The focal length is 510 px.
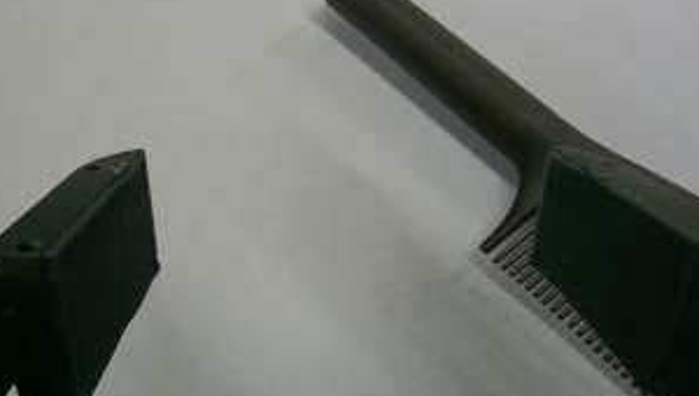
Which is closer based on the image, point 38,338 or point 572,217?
point 38,338

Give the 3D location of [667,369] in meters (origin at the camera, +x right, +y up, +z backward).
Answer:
(0.045, -0.024, -0.076)

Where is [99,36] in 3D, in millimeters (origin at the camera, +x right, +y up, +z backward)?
(-108, 70, -209)

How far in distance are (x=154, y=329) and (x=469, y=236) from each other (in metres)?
0.097

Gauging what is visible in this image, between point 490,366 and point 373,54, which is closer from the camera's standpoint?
point 490,366

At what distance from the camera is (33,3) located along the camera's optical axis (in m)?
0.225

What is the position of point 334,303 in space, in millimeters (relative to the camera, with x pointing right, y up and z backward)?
(-5, -30, -146)

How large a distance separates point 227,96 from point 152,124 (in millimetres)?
30

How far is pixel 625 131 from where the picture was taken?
0.159 metres

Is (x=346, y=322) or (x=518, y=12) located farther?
(x=518, y=12)

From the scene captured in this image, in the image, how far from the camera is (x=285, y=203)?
162mm

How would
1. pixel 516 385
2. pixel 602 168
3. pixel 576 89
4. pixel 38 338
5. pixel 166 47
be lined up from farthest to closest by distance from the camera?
pixel 166 47, pixel 576 89, pixel 516 385, pixel 602 168, pixel 38 338

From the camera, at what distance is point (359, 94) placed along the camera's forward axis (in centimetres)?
17.7

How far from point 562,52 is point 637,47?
0.074 feet

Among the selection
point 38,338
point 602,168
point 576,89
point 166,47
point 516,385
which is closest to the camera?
point 38,338

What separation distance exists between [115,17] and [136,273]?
0.167 m

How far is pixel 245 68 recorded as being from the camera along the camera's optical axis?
0.189 metres

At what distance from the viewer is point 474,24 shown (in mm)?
184

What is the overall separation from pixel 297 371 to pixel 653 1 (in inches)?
6.66

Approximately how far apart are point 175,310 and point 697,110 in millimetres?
168

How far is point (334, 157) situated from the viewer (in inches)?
6.60

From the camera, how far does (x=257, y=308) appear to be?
148mm

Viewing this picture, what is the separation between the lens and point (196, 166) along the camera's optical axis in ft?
0.567
